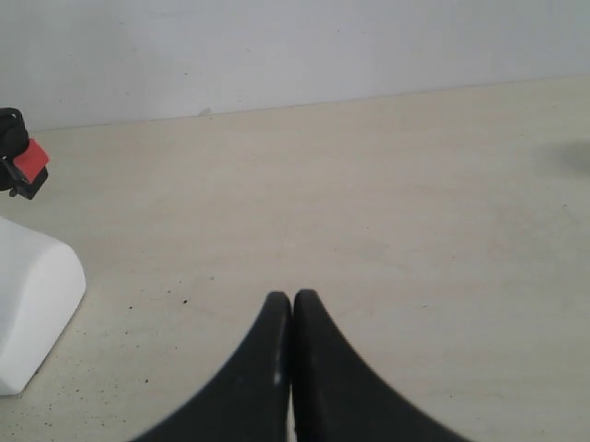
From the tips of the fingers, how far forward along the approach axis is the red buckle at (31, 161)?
21.0 centimeters.

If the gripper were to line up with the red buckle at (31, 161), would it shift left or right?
Pretty sure it's left.

